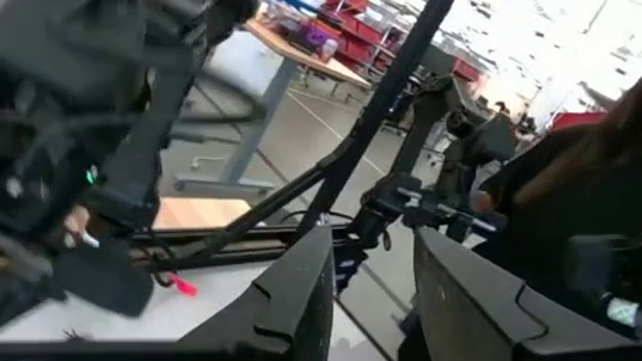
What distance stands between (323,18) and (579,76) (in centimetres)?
212.5

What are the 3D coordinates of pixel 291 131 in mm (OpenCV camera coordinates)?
(-250, -425, 3919)

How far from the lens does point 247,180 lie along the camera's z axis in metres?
2.82

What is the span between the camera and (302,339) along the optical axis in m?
0.06

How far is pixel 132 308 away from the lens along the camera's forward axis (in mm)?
274

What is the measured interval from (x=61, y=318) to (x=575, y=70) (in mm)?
3808

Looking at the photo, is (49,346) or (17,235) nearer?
(49,346)

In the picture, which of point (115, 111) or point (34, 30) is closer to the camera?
point (34, 30)

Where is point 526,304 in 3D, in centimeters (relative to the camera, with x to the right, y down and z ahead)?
(3.1, 1.9, 6.8)

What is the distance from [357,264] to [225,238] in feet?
1.32

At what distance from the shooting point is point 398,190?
91.0 centimetres

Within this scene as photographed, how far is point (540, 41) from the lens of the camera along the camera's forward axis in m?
3.56

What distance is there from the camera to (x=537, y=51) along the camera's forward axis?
3.57 metres

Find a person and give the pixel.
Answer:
(639, 177)

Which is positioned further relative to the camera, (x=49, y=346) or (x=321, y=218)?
(x=321, y=218)

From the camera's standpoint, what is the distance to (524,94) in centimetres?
369.0

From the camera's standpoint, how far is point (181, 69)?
12.10 inches

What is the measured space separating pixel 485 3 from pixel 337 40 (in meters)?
2.00
